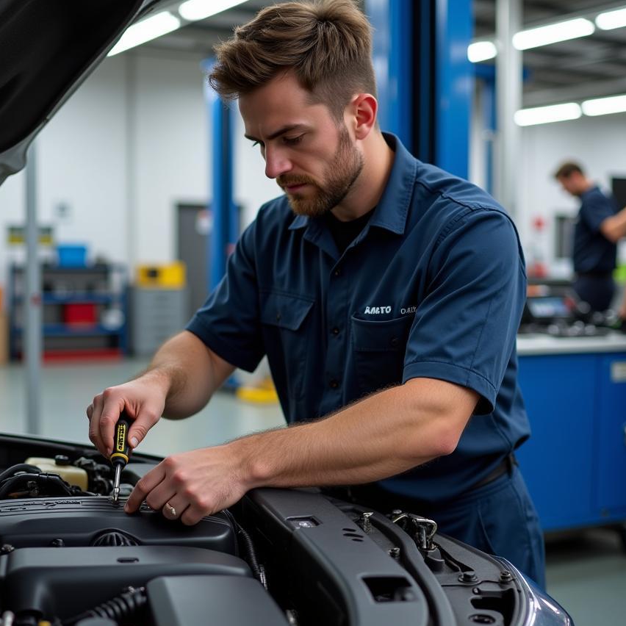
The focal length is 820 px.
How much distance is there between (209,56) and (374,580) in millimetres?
9972

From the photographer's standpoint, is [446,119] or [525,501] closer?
[525,501]

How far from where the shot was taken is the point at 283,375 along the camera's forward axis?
5.67 feet

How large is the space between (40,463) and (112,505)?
0.43 metres

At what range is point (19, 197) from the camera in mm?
9740

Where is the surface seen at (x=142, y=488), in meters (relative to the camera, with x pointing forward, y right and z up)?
(1.09, -0.23, -0.23)

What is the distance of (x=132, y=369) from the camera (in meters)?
8.62

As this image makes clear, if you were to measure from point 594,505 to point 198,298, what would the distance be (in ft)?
27.7

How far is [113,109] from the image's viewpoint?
10.3m

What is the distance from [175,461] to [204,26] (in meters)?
9.57

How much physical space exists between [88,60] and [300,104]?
348mm

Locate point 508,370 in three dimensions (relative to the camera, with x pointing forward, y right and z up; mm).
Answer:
(1504, 354, -105)

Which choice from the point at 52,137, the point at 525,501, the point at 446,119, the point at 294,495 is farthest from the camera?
the point at 52,137

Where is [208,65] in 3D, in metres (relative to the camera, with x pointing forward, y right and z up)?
(7.41, -0.94, 2.24)

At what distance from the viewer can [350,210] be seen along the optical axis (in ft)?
5.08

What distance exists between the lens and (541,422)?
3281 mm

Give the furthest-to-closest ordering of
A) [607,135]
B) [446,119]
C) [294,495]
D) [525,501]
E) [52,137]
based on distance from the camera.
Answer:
1. [607,135]
2. [52,137]
3. [446,119]
4. [525,501]
5. [294,495]

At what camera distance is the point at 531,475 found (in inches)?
128

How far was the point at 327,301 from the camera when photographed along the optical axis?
1.56 metres

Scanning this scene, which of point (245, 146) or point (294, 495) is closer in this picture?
point (294, 495)

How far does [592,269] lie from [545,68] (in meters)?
7.31

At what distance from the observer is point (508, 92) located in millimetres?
4501

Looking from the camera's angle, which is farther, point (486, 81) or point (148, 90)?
point (148, 90)
